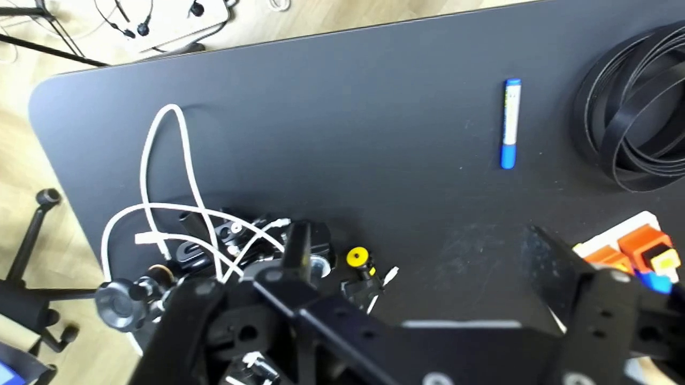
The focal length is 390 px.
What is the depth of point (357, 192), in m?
0.603
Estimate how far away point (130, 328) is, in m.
0.558
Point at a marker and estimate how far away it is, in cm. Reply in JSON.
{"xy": [512, 87], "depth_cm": 54.0}
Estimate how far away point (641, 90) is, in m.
0.494
